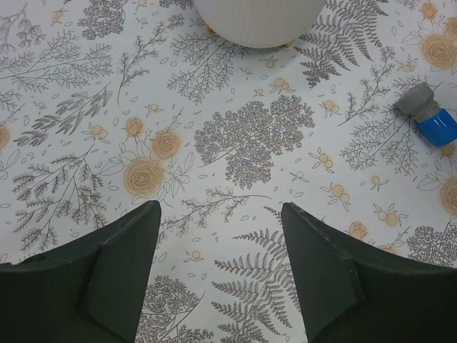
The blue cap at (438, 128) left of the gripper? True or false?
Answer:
False.
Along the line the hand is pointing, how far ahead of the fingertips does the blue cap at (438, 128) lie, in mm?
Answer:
132 mm.
